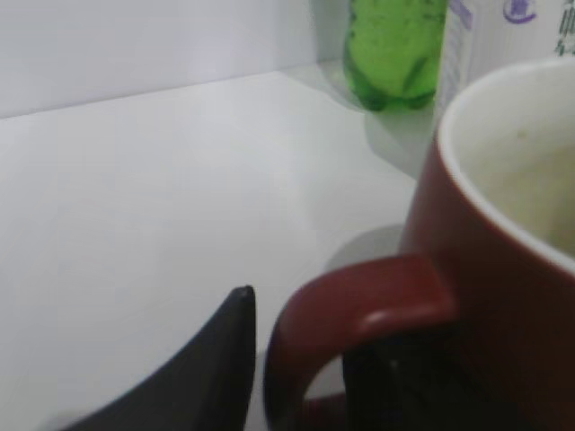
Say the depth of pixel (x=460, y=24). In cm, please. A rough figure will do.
Pixel (x=460, y=24) sits about 17 centimeters away.
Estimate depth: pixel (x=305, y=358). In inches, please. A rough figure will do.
It's about 3 inches away.
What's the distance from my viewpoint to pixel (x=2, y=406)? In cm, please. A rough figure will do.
14 centimeters or so.
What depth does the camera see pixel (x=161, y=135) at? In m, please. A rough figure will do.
Pixel (x=161, y=135) sits about 0.27 meters away.
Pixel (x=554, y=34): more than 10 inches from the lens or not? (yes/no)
no
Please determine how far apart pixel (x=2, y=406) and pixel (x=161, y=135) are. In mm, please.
Estimated: 166 millimeters.
